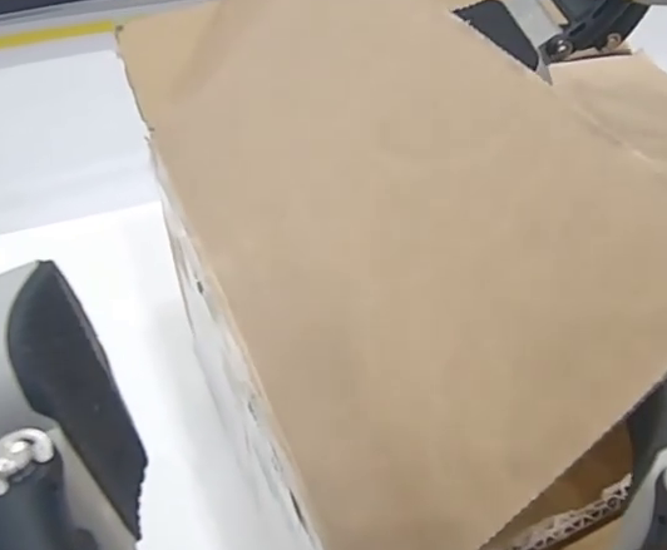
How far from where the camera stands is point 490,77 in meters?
0.155

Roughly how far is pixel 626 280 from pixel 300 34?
155 mm

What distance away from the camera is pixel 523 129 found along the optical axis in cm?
14.5

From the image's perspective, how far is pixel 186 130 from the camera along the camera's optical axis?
27.2cm

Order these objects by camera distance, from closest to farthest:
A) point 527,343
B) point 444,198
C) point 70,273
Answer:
point 527,343
point 444,198
point 70,273

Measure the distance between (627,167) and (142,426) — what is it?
1.023 ft

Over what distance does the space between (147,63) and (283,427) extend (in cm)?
23.6

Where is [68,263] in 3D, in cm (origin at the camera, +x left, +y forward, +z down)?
(19.5, 44.6, -0.8)

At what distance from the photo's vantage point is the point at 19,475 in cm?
8.0

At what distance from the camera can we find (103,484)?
95 mm

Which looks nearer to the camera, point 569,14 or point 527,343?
point 527,343

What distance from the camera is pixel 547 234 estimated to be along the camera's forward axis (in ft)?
0.439

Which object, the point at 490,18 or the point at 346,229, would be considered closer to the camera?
the point at 346,229

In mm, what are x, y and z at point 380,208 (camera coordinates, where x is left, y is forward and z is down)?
(-14, 174, -19)

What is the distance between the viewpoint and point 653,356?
4.26 inches

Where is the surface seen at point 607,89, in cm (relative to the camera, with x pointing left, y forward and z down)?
(-15.4, 32.9, -10.5)

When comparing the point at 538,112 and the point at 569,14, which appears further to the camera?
the point at 569,14

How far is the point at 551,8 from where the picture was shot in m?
0.243

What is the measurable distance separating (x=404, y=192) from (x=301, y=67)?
78 mm

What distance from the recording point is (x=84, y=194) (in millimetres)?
1454

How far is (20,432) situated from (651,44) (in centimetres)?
264.0

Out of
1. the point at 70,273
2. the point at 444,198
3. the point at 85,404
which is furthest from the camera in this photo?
the point at 70,273

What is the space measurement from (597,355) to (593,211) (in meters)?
0.032
